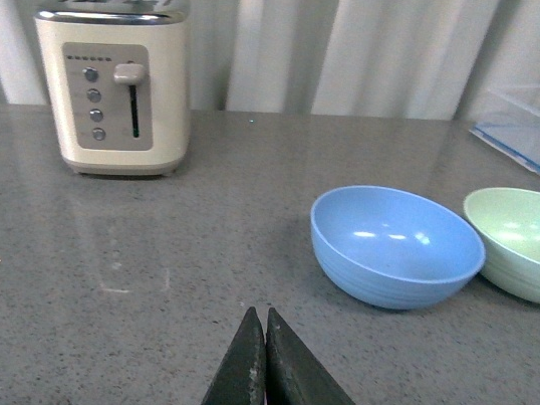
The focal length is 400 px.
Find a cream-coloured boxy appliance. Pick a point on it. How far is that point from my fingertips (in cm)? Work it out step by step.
Where the fingertips would meet: pixel (253, 322), depth ≈ 10.2 cm
Cream-coloured boxy appliance: pixel (114, 50), depth ≈ 39.2 cm
Forward = object depth - fingertip depth = 39.2 - 10.2 = 29.0 cm
Right of the fingertips ≈ -11.1 cm
Down from the fingertips ≈ -20.6 cm
Total distance = sqrt(forward^2 + right^2 + down^2) = sqrt(29.0^2 + (-11.1)^2 + (-20.6)^2) = 37.3 cm
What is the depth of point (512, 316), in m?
0.32
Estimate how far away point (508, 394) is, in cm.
26.2
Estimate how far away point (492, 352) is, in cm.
29.1
